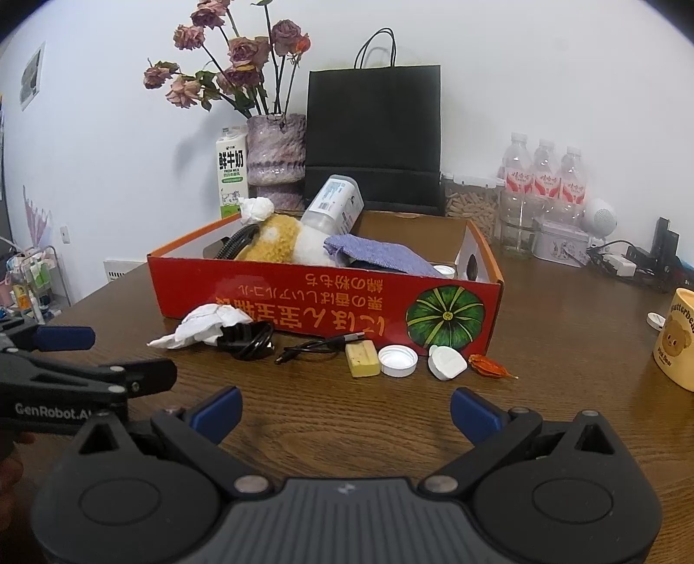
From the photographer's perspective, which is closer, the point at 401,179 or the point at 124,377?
the point at 124,377

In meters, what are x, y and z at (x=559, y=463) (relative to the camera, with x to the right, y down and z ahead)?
(0.047, 0.033, 0.055)

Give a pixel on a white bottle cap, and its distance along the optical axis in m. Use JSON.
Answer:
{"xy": [397, 361], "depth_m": 0.240}

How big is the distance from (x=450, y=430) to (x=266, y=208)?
0.288 m

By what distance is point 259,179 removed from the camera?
1.947ft

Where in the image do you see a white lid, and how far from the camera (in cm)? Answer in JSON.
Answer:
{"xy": [446, 362], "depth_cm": 23.2}

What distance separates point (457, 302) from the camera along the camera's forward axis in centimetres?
22.5

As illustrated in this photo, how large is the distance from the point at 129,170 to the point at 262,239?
0.897m

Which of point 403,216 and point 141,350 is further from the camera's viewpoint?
point 403,216

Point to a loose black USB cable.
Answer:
[316, 347]

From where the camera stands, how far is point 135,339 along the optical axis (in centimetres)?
27.7

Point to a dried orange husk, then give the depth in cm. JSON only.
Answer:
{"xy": [490, 365], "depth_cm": 22.8}

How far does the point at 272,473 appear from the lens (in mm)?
161

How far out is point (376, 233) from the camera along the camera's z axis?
0.441 meters

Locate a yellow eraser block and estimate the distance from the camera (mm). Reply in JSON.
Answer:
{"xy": [362, 358], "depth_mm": 236}

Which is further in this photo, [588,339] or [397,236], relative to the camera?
[397,236]

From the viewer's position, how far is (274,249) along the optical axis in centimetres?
34.2

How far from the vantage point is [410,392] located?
221 mm

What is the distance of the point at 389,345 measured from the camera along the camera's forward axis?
258 mm

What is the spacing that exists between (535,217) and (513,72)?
31.9cm

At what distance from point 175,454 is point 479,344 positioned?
8.86 inches

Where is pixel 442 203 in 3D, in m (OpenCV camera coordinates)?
(0.168, -0.196, 0.537)
